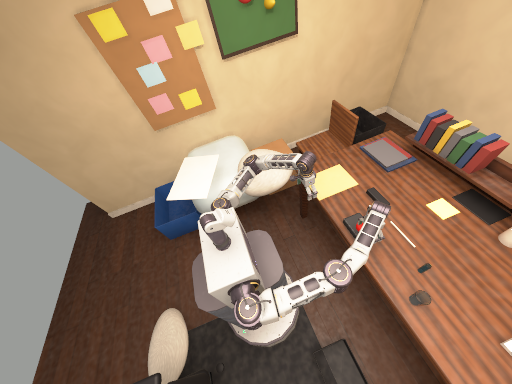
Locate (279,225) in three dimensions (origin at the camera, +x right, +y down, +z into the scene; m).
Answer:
(0.263, 0.375, 2.184)

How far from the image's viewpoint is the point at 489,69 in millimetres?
1792

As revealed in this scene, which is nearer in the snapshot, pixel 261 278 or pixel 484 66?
pixel 261 278

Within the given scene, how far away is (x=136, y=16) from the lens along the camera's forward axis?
1.451 metres

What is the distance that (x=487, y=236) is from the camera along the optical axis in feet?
3.514

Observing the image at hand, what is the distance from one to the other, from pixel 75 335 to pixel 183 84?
2.633m

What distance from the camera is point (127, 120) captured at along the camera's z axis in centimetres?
195.4

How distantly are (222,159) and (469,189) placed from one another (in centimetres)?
194.7

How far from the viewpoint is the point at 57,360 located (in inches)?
70.17

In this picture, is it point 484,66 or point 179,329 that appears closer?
point 179,329

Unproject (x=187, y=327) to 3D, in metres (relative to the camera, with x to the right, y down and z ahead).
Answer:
(-0.613, 1.212, 1.745)

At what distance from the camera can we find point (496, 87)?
5.883 feet

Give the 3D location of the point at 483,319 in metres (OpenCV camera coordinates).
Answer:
(1.022, 0.573, 0.876)

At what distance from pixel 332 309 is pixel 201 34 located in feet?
8.445

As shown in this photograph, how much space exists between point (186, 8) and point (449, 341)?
8.536ft

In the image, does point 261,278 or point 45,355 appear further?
point 45,355

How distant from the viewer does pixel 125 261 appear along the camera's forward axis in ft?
7.478

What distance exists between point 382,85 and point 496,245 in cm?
243.6

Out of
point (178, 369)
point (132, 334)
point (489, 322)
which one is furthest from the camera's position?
point (132, 334)

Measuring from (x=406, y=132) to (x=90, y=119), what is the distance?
3.724 meters

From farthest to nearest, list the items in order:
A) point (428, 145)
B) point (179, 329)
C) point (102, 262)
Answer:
point (102, 262) > point (179, 329) > point (428, 145)

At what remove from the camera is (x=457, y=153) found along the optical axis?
1.168 m

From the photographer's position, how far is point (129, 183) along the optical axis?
2473 millimetres
